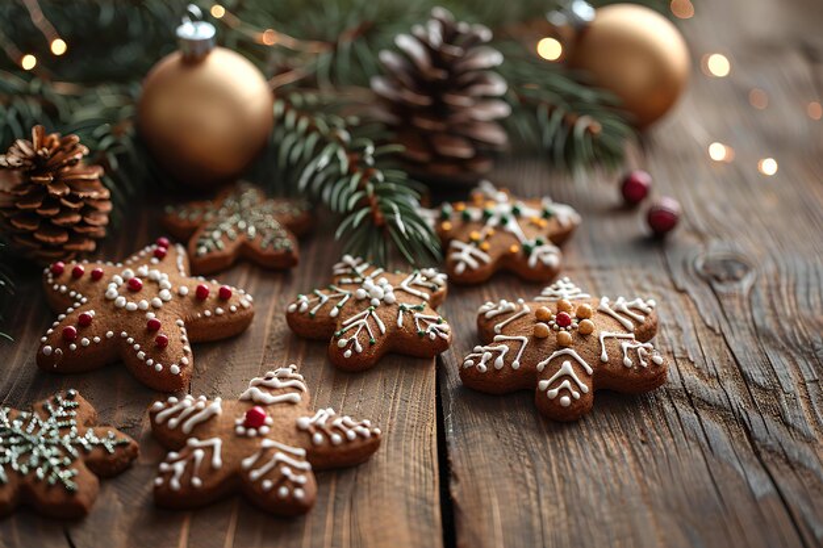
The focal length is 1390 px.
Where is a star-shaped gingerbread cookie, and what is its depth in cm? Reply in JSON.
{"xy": [254, 444], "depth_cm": 47.9}
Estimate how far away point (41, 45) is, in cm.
66.5
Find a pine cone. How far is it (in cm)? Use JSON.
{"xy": [445, 97], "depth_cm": 62.4}
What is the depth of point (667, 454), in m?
0.496
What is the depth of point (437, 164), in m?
0.635
